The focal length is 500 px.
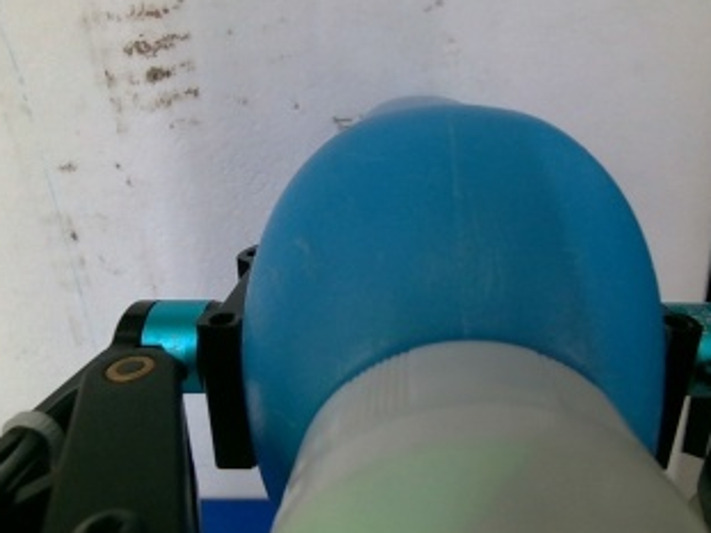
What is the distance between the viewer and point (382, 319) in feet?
0.23

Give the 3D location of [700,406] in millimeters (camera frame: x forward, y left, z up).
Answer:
(83, -61, -24)

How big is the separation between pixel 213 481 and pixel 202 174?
0.17 metres

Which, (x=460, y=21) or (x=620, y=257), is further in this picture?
(x=460, y=21)

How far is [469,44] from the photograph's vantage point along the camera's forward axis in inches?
7.83

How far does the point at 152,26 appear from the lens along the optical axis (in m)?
0.21

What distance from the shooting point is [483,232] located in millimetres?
73

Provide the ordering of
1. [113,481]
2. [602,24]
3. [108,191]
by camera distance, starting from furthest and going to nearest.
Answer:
[108,191], [602,24], [113,481]

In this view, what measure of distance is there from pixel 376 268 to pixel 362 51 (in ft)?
0.51

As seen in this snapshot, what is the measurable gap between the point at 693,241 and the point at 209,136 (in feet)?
0.73

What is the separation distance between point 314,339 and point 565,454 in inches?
1.52

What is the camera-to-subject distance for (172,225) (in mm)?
233

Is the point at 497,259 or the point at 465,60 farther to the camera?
the point at 465,60

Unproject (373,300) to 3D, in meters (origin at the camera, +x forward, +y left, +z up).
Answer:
(0.073, -0.003, -0.005)

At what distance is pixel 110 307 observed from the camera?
0.814 ft

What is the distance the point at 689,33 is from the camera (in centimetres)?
19.1

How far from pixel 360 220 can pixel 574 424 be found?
41 mm

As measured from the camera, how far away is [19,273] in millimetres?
247

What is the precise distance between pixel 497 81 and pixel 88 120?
0.18 metres

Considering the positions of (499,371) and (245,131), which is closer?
(499,371)

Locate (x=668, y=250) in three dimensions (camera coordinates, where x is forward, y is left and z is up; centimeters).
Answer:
(21.8, -14.3, 0.7)

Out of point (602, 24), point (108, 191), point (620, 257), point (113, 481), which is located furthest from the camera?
point (108, 191)

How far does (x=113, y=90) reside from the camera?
0.22 metres
